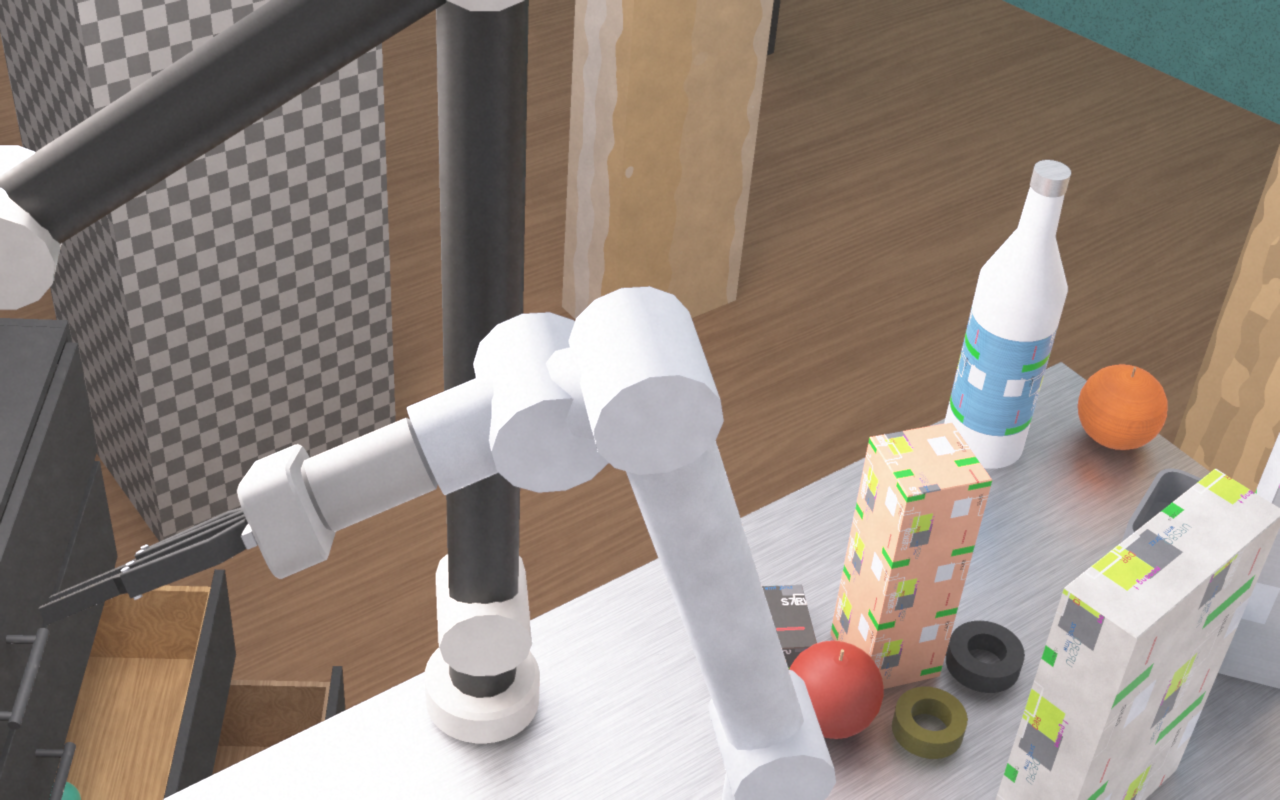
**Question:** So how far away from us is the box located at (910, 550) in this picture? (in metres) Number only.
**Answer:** 1.3

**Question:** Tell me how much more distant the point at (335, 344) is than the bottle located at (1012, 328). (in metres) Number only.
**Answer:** 1.2

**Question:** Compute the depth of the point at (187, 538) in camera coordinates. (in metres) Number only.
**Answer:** 1.0

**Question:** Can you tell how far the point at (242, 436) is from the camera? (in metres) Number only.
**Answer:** 2.6

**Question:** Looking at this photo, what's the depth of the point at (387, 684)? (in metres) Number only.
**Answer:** 2.5

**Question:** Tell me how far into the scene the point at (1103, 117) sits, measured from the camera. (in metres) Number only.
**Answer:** 3.9

